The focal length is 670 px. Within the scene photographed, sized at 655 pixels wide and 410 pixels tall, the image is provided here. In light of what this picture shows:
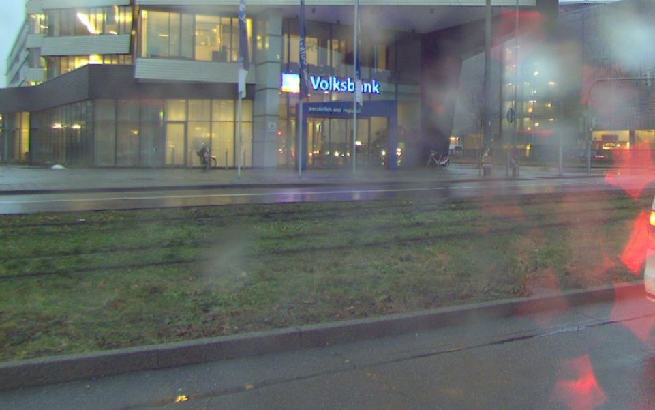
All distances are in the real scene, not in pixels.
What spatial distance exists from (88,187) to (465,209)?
34.7ft

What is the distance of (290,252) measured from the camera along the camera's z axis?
27.4ft

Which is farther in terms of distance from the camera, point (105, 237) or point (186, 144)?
point (186, 144)

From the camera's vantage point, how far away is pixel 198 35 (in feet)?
120

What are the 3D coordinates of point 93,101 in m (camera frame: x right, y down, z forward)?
(-13.20, -5.68, 38.97)

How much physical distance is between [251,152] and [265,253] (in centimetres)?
2986

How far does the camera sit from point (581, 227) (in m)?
10.7

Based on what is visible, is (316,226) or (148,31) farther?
(148,31)

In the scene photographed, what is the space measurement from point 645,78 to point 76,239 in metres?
38.5

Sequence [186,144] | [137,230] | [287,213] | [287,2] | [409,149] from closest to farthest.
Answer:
[137,230] → [287,213] → [287,2] → [186,144] → [409,149]

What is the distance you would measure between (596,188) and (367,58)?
2211 centimetres

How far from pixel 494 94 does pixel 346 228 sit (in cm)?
3698

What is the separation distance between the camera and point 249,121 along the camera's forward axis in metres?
38.3

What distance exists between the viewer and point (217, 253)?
823cm

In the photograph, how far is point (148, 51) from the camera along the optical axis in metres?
35.8

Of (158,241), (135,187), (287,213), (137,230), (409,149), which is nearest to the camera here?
(158,241)

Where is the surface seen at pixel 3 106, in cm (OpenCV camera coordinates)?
(-2574, -768, 5537)

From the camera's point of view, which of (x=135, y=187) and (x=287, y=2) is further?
(x=287, y=2)

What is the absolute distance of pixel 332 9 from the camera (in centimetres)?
3640

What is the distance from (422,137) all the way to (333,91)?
6449 mm

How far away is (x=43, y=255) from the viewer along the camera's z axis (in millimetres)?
8101

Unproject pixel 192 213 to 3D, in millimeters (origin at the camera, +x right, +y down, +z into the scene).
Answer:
(-2574, 130, 13270)

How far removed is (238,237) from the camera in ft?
32.6
